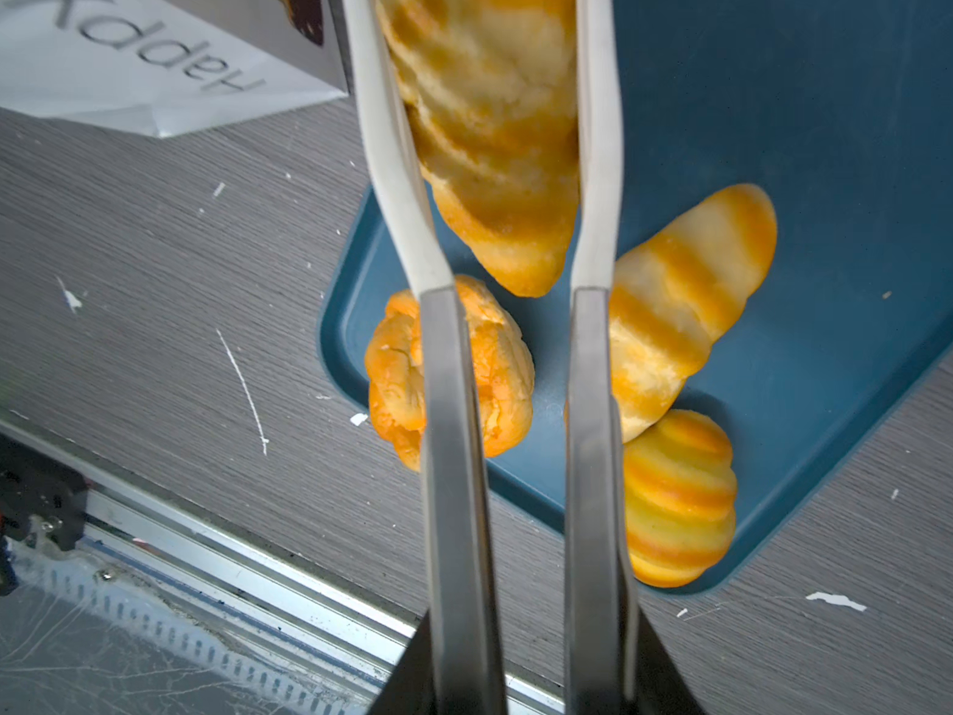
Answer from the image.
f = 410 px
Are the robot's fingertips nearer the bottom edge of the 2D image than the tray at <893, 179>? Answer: yes
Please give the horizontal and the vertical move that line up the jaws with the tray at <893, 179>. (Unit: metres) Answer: right: 0.160 meters, up: 0.073 meters
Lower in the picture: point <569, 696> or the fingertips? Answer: point <569, 696>
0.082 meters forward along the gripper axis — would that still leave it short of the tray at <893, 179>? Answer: yes
